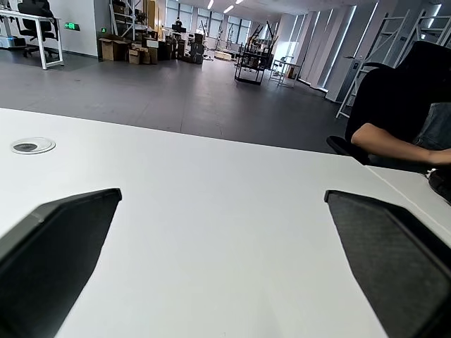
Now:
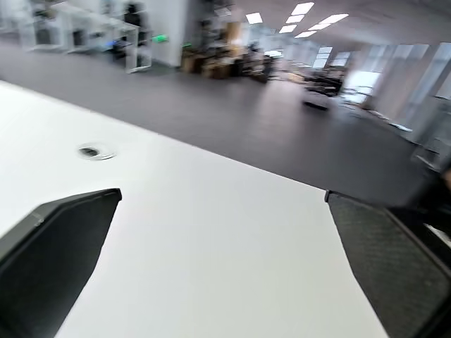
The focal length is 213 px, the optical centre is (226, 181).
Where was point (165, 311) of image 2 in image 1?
[152, 257]
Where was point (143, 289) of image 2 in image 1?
[126, 247]
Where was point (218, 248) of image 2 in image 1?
[186, 203]
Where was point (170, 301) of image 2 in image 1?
[154, 249]
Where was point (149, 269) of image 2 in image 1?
[127, 231]
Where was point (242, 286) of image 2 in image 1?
[214, 226]
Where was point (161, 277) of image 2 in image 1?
[139, 234]
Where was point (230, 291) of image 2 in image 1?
[204, 231]
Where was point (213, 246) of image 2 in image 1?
[182, 203]
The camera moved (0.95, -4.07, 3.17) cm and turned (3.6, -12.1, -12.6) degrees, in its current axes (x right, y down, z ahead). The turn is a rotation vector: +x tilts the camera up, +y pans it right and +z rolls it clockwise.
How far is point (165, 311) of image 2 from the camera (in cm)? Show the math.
Same point in image 1: (152, 257)
Lens distortion: small
With the camera's turn undone = (152, 257) rotated by (-3.6, 12.1, 12.6) degrees = (183, 255)
Parallax in y = 255 - 311 = -56 px
Pixels from centre = 255 - 181 = 74 px
Depth = (focal length * move down - pixels from centre * move ahead) / parallax = (213 * (-4.07) - 74 * 3.17) / (-56) = (-866.91 - 234.58) / (-56) = -1101.49 / (-56) = 19.7 cm
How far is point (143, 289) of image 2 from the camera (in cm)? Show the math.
Same point in image 1: (126, 247)
Lens distortion: small
With the camera's turn undone = (126, 247) rotated by (-3.6, 12.1, 12.6) degrees = (163, 239)
Parallax in y = 239 - 289 = -50 px
Pixels from centre = 239 - 181 = 58 px
Depth = (focal length * move down - pixels from centre * move ahead) / parallax = (213 * (-4.07) - 58 * 3.17) / (-50) = (-866.91 - 183.86) / (-50) = -1050.77 / (-50) = 21.0 cm
